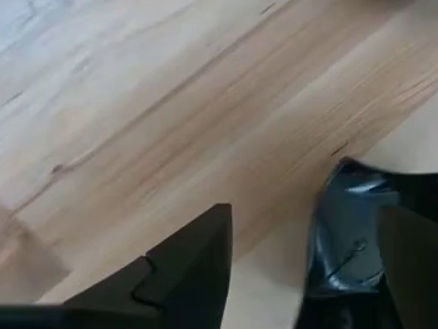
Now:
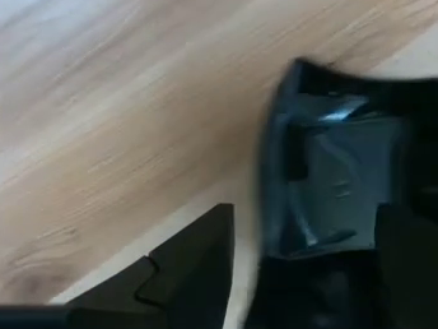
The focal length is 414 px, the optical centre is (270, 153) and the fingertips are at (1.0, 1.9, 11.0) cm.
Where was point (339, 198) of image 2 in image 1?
[358, 251]
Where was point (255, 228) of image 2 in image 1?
[301, 279]
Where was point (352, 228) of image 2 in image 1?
[366, 276]
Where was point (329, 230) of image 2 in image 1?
[348, 276]
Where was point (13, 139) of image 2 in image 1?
[114, 222]
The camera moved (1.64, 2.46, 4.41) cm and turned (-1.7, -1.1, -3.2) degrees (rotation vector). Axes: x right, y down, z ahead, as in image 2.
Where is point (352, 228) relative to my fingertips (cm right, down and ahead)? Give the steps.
In image 1: (366, 276)
Lens distortion: small
Without the rotation = (366, 276) rotated by (1.7, 1.1, 3.2) degrees = (367, 269)
Parallax in y = 269 - 228 = 41 px
Pixels from centre = 269 - 153 = 116 px
Depth = (focal length * move down - pixels from centre * move ahead) / parallax = (414 * 2.46 - 116 * 4.41) / 41 = (1018.44 - 511.56) / 41 = 506.88 / 41 = 12.4 cm
Right of the camera = (x - centre x) * depth / focal length = (352 - 270) * 12.4 / 414 = 2.5 cm
Down from the camera = (y - centre y) * depth / focal length = (228 - 153) * 12.4 / 414 = 2.2 cm
From the fingertips = (right, down, depth) - fingertips = (2.5, 2.2, 12.4) - (1.0, 1.9, 11.0) = (1.5, 0.3, 1.4) cm
Would the fingertips close on that exact spot? maybe
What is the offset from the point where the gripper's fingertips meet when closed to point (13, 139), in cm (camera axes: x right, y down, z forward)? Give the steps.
In image 1: (114, 222)
Lens distortion: small
Without the rotation = (114, 222) rotated by (1.7, 1.1, 3.2) degrees = (120, 201)
Parallax in x = 120 - 13 = 107 px
Pixels from centre = 120 - 270 = -150 px
Depth = (focal length * move right - pixels from centre * move ahead) / parallax = (414 * 1.64 - (-150) * 4.41) / 107 = (678.96 - (-661.5)) / 107 = 1340.46 / 107 = 12.5 cm
Right of the camera = (x - centre x) * depth / focal length = (13 - 270) * 12.5 / 414 = -7.8 cm
Down from the camera = (y - centre y) * depth / focal length = (139 - 153) * 12.5 / 414 = -0.4 cm
From the fingertips = (right, down, depth) - fingertips = (-7.8, -0.4, 12.5) - (1.0, 1.9, 11.0) = (-8.8, -2.3, 1.5) cm
Would the fingertips close on that exact spot? no
